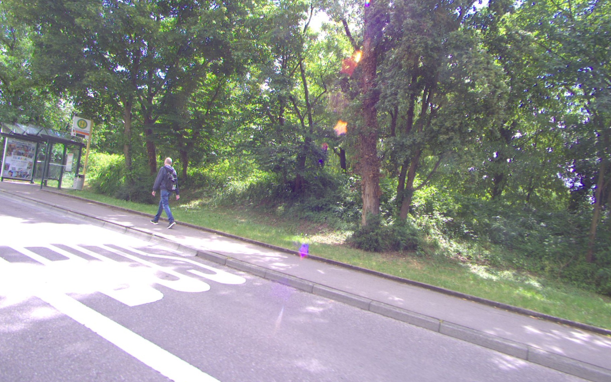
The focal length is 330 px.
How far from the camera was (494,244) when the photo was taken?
36.6 ft

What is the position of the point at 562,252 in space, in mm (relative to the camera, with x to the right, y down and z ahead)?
(7500, 1717, 9654)

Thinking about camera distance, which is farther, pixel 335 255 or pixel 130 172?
pixel 130 172

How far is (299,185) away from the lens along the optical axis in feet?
56.5

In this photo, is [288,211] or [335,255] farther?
[288,211]

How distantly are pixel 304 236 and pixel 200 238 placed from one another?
3.59m

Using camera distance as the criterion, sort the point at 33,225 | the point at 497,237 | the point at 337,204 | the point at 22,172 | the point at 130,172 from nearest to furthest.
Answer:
the point at 33,225
the point at 497,237
the point at 337,204
the point at 130,172
the point at 22,172

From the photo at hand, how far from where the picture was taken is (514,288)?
7450mm

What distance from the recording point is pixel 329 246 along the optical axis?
927cm

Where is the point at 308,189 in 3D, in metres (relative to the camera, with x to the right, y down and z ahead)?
(0.16, -0.06, 16.45)

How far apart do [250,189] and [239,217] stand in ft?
13.0

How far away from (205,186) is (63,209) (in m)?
9.62

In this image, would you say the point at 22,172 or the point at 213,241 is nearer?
the point at 213,241

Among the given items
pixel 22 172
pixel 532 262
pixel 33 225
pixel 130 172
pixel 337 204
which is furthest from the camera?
pixel 22 172

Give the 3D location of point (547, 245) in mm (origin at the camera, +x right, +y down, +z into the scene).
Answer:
(7410, 1609, 10145)

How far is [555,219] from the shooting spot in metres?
13.2

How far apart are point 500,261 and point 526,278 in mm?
968

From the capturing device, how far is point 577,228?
482 inches

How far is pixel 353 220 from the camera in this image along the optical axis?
1297 centimetres

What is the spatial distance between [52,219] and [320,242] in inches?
288

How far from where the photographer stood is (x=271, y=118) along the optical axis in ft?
52.3

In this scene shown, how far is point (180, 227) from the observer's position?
957 centimetres

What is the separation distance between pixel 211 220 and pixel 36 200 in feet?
18.7
